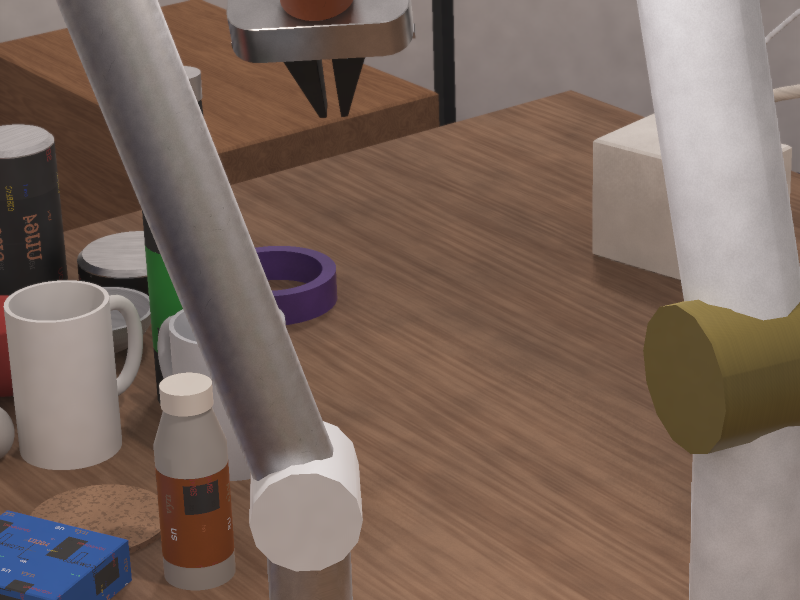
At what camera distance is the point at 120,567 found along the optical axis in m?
1.304

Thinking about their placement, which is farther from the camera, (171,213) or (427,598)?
(427,598)

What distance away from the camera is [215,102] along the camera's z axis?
343.6cm

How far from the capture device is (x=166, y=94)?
105.9 cm

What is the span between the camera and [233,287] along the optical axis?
1.098 m

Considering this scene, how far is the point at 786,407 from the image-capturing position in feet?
3.536

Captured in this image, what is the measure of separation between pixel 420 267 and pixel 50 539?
508 mm

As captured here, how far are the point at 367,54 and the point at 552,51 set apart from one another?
121.28 inches

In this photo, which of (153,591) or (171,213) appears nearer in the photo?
(171,213)

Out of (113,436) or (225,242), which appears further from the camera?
(113,436)

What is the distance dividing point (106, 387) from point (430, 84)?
3189mm

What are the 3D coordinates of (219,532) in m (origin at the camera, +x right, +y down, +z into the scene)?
(-0.104, 0.134, 1.298)

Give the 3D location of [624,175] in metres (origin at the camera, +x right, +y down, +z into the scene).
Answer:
(0.170, -0.094, 1.698)

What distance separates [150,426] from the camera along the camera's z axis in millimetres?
1502

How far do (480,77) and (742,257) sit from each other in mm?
3514

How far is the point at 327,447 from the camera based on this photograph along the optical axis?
3.774 feet

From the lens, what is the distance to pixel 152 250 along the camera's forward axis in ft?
4.854
